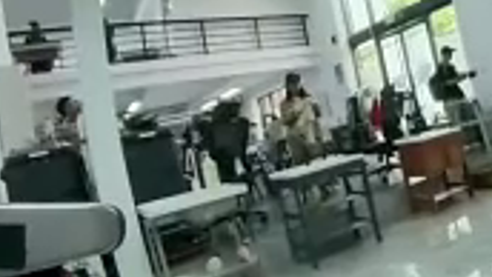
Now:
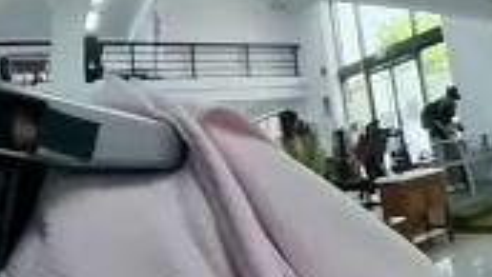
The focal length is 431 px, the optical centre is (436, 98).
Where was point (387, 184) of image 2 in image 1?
[405, 145]
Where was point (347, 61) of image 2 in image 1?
[357, 28]
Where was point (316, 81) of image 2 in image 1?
[326, 49]
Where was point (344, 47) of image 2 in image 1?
[353, 14]
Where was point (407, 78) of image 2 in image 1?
[417, 42]
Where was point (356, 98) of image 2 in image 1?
[367, 64]
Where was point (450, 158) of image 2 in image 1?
[465, 118]
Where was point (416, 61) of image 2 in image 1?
[425, 24]
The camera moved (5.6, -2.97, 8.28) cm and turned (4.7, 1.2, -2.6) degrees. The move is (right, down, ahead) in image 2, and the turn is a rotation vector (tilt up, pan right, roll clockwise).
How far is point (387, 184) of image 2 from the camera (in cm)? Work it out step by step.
In image 1: (405, 145)
Lens distortion: small
Corrected for the turn = (405, 145) rotated by (-4.7, -1.2, 2.6) degrees = (393, 180)
Parallax in x = 393 - 387 = 6 px, too small to triangulate
Depth by eye ≈ 406.9 cm
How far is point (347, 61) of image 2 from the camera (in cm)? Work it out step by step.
In image 1: (357, 28)
Lens distortion: small
Corrected for the turn = (357, 28) rotated by (-4.7, -1.2, 2.6) degrees = (351, 60)
Parallax in x = 351 - 347 = 4 px, too small to triangulate
Depth by eye ≈ 532.2 cm
